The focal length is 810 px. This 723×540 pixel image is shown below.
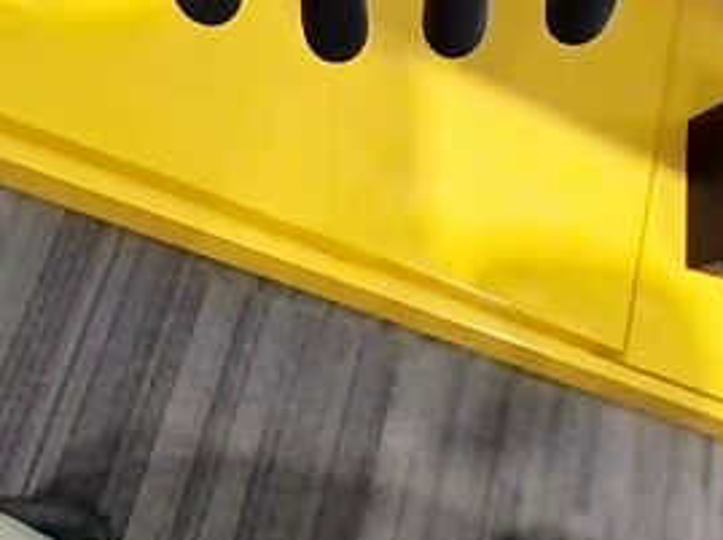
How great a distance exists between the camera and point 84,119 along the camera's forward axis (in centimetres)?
41.1

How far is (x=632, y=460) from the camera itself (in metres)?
0.701

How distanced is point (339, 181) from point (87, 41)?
139 millimetres

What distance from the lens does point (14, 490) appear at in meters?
0.576

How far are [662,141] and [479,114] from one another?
129mm

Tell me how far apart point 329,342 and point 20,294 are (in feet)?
0.686

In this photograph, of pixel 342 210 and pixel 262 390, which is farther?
pixel 262 390

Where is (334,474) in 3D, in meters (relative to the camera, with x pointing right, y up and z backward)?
(-0.016, -0.146, -0.632)

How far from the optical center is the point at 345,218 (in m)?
0.437

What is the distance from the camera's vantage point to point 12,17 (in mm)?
407

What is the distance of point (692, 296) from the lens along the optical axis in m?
0.487

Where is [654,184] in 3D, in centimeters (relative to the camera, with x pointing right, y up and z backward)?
(18.3, 5.2, -48.8)

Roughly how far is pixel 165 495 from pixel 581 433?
325 mm

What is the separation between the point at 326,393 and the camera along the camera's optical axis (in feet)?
2.089

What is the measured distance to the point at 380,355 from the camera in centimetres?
65.2

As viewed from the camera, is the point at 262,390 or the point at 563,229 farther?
the point at 262,390

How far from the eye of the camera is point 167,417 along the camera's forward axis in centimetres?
60.5

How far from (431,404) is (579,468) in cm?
14.2

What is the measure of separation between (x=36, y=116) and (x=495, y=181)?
23.3cm

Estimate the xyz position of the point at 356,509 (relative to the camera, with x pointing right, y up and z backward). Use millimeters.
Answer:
(0, -171, -632)

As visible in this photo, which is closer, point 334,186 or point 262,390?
point 334,186
